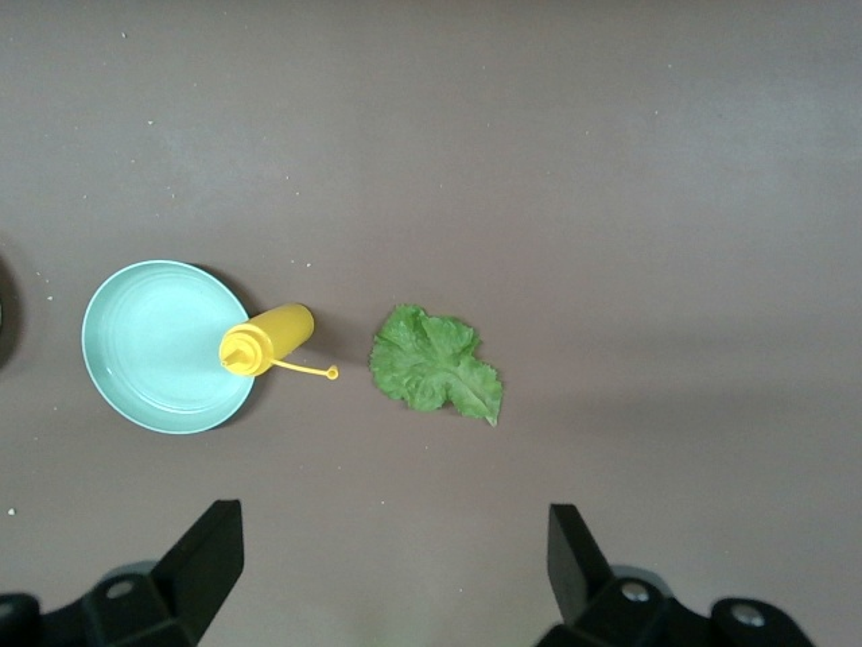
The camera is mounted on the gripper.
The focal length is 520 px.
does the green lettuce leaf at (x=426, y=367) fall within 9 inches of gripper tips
No
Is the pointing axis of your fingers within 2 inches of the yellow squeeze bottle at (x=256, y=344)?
No
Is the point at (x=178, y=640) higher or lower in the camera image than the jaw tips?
Lower
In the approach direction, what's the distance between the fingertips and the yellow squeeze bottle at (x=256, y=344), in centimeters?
28.2
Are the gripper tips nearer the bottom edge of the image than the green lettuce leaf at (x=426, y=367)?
Yes
